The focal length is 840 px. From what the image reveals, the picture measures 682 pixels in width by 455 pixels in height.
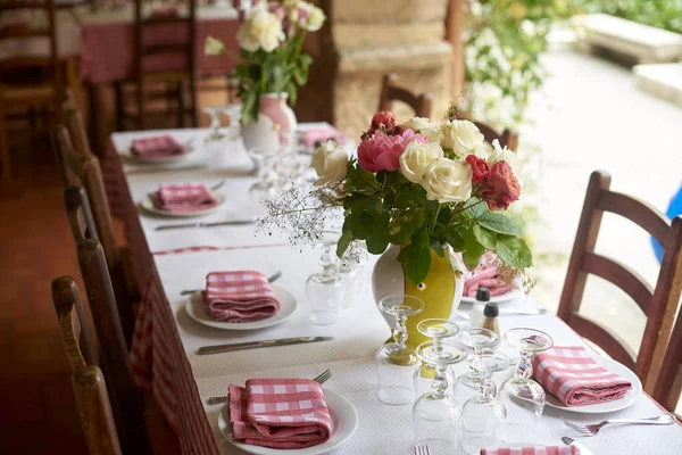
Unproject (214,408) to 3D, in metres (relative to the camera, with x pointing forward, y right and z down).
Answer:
(1.45, -0.22, 0.31)

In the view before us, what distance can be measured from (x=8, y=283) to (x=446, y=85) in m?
2.36

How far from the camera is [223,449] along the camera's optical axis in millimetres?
1338

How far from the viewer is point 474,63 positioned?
15.1 feet

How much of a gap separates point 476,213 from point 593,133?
4771mm

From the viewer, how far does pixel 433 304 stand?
162cm

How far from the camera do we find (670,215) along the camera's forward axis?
3182 mm

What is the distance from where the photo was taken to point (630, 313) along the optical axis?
12.1 ft

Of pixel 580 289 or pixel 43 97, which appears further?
pixel 43 97

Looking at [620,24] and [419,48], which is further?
[620,24]

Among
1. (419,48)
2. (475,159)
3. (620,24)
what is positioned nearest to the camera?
(475,159)

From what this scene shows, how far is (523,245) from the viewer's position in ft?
4.99

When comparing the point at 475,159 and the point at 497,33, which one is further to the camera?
the point at 497,33

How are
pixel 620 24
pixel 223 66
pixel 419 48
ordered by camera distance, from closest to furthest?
pixel 419 48, pixel 223 66, pixel 620 24

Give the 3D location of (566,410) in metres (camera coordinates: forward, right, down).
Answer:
(1.45, 0.39, 0.32)

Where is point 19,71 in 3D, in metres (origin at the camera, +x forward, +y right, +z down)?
(5.30, -2.03, -0.99)

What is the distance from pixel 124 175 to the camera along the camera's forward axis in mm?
2730

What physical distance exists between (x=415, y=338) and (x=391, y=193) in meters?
0.31

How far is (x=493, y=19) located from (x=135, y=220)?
2645 millimetres

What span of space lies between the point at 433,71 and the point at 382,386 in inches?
118

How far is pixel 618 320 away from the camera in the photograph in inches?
143

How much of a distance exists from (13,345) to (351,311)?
1.89m

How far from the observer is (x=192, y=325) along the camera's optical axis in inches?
69.0
